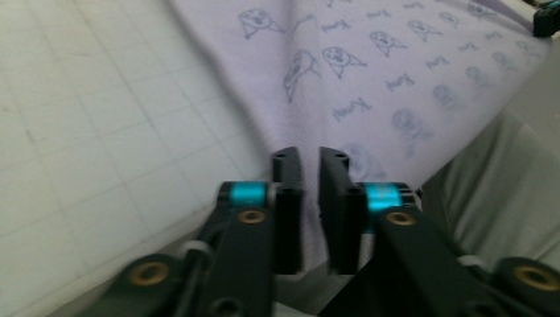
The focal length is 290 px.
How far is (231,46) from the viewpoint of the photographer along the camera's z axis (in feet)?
0.521

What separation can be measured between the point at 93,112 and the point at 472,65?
0.849 ft

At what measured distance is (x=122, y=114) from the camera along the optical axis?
0.121 meters

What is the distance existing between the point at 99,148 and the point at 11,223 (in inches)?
1.39

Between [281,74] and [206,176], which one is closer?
[206,176]

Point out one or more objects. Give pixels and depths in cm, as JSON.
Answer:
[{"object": "shirt", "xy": [370, 68], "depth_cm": 18.4}]

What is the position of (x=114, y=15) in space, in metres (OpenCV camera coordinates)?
(-0.090, -0.078, 0.154)

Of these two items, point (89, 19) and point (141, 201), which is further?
point (89, 19)

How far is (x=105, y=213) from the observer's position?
0.098m

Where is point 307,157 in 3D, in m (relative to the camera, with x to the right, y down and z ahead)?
(0.010, 0.000, 0.112)

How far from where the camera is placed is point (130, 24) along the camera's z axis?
0.503 feet

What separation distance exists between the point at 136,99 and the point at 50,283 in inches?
3.02

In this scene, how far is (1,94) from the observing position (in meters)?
0.112

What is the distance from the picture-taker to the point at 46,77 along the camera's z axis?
0.399ft

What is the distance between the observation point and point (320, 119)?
0.425 ft

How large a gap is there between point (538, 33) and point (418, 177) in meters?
0.276

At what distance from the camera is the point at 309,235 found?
9.4 centimetres

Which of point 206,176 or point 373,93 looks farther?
point 373,93
